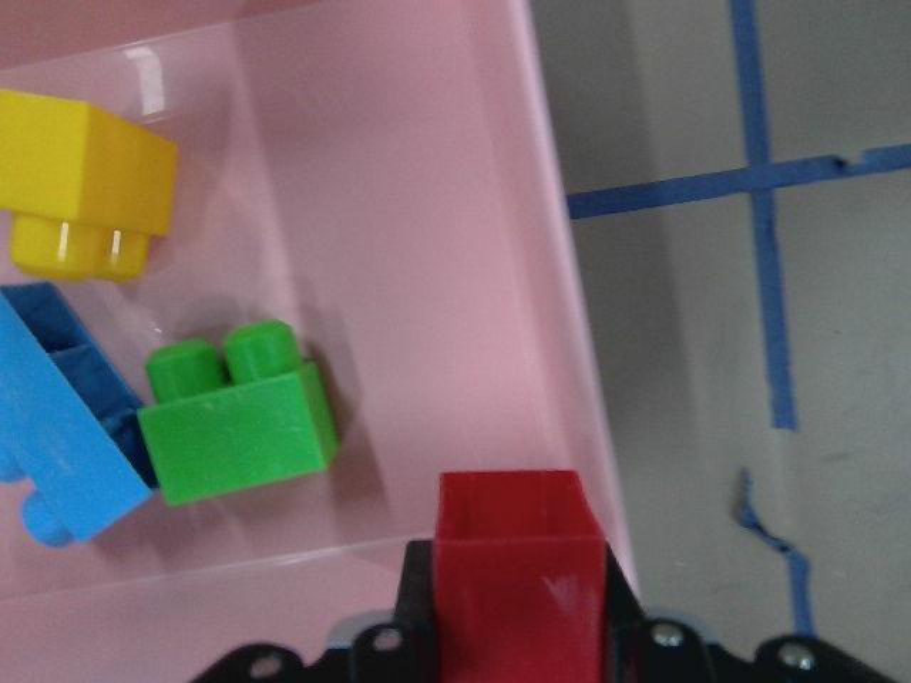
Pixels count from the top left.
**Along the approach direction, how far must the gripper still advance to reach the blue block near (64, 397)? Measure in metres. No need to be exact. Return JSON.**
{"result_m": 0.09}

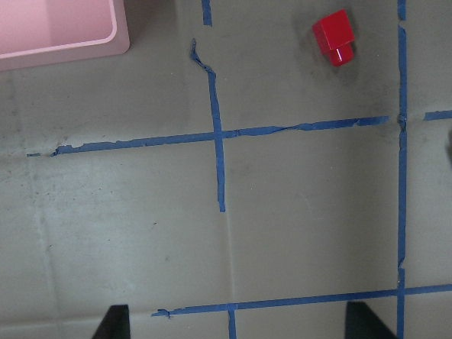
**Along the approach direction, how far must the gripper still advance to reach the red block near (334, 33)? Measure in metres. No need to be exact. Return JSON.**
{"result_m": 0.27}

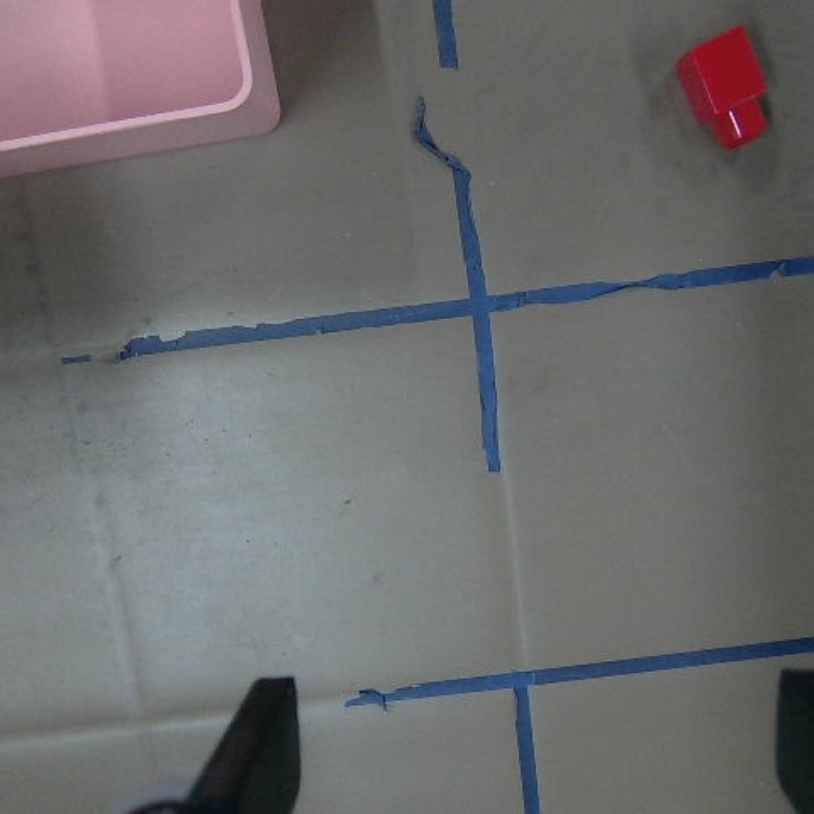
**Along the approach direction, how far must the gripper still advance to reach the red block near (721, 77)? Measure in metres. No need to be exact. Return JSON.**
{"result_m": 0.29}

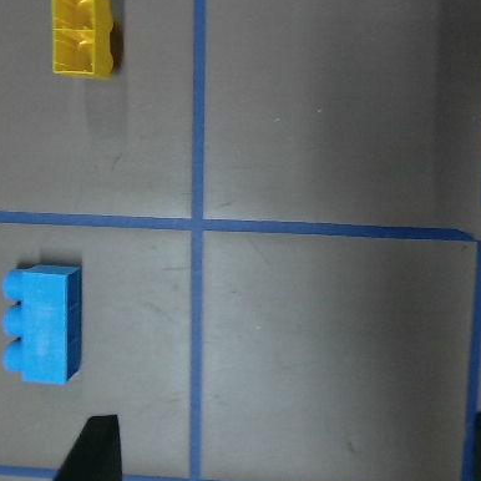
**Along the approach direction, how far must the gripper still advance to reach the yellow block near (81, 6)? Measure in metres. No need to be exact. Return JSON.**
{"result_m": 0.31}

